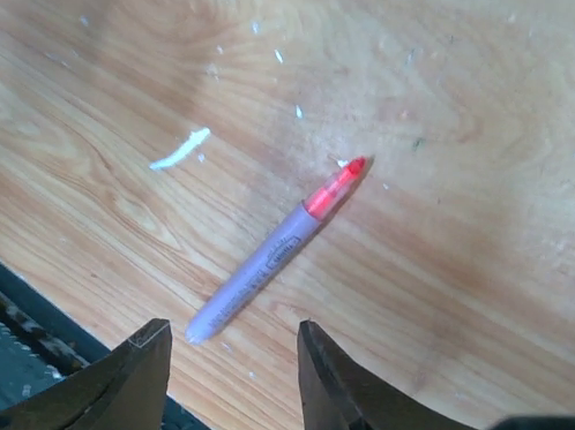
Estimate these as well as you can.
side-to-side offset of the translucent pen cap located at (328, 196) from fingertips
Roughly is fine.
Right by 32 millimeters.
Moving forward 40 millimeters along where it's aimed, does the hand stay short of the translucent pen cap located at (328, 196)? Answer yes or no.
Yes.
